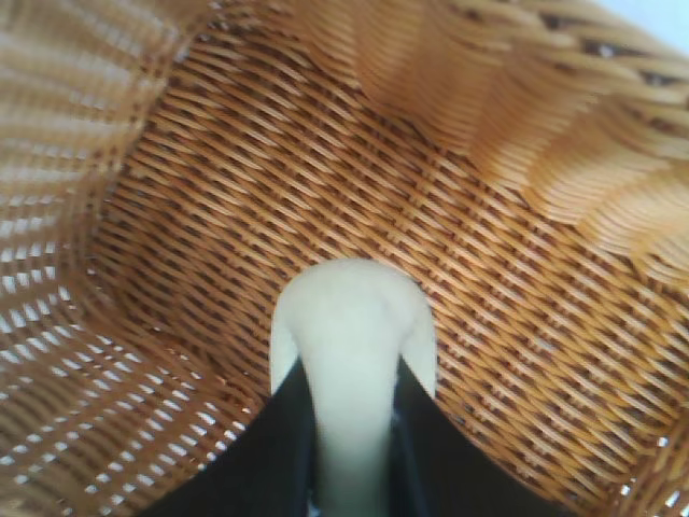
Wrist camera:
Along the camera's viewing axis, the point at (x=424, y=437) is 8 centimeters out.
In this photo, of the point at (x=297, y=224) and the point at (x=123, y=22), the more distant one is the point at (x=297, y=224).
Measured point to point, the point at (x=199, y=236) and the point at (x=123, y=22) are 8 centimeters apart.
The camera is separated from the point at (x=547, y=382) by 19 centimeters.
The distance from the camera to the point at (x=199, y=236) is 21 centimeters.
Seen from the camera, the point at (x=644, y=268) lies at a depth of 19 centimeters.
